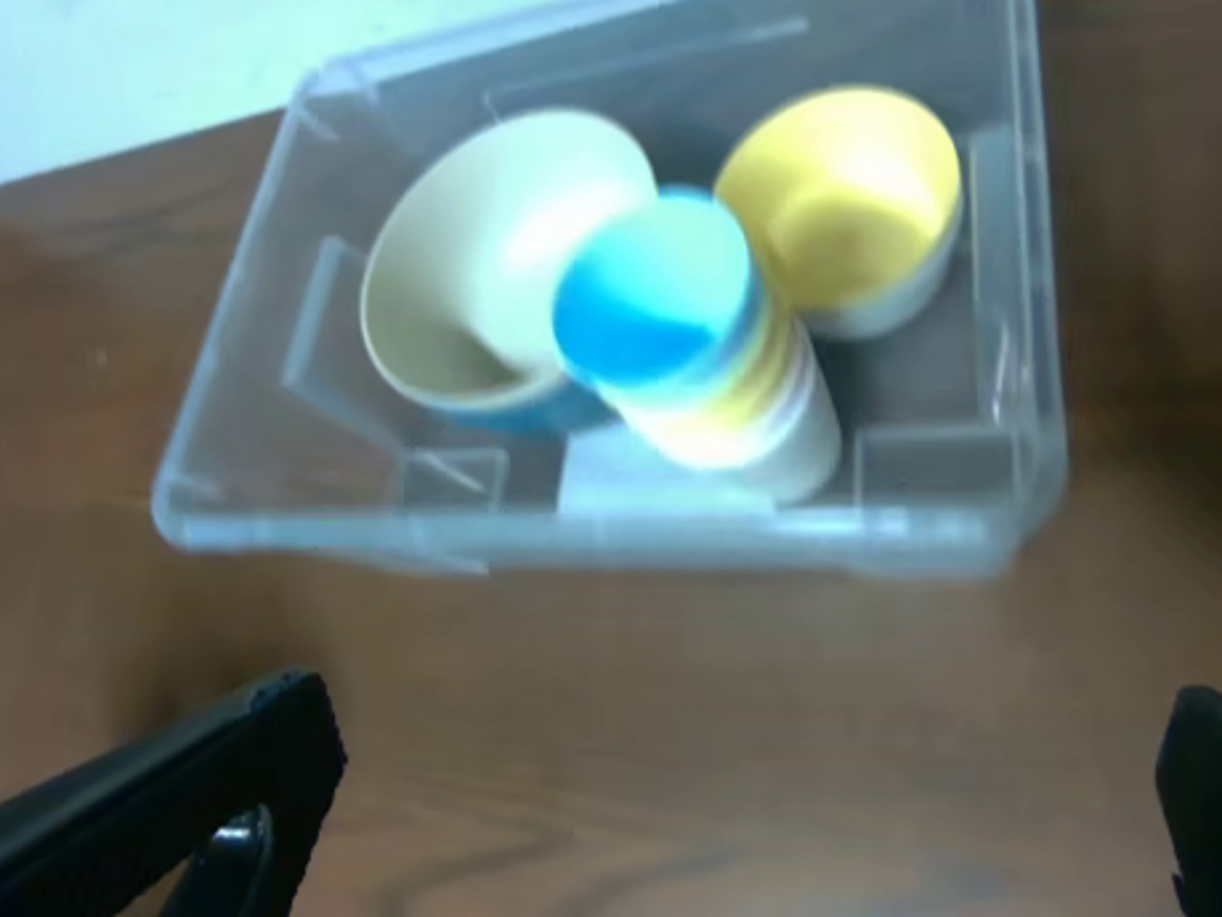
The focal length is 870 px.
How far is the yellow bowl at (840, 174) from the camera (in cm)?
43.0
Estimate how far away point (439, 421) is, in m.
0.515
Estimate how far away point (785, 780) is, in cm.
37.8
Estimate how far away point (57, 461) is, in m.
0.642
